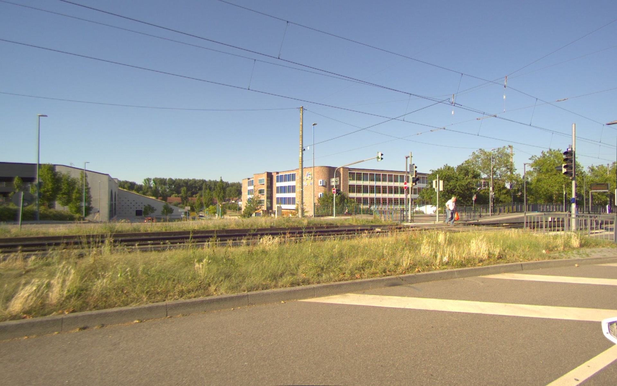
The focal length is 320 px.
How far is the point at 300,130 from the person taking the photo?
35.5 meters

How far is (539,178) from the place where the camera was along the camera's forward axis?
207ft

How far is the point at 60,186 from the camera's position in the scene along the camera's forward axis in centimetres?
3369

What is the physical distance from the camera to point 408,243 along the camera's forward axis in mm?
7771

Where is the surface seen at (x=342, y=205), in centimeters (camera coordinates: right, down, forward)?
(423, 126, 4197)

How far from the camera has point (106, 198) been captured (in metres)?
79.4

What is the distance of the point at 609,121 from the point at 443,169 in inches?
1467

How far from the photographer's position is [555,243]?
29.5ft

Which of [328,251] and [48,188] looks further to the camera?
[48,188]

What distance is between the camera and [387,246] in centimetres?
731

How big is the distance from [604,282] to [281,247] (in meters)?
6.19

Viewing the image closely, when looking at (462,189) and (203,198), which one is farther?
(462,189)

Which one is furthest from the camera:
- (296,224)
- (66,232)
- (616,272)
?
(296,224)

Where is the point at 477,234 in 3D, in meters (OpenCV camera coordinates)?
(4.73, 1.07, 8.99)

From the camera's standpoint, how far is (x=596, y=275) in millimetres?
6306

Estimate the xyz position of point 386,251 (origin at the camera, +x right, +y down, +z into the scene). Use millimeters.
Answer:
(1611, 1131, 6710)

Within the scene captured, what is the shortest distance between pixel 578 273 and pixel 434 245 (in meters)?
2.73

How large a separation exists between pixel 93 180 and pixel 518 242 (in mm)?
91415

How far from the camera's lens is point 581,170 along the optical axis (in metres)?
63.9

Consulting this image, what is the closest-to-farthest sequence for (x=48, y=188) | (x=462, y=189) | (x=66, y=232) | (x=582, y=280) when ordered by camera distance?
(x=582, y=280) → (x=66, y=232) → (x=48, y=188) → (x=462, y=189)

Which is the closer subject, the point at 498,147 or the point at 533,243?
the point at 533,243

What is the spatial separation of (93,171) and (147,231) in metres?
81.8

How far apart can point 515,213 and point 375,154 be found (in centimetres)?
1239
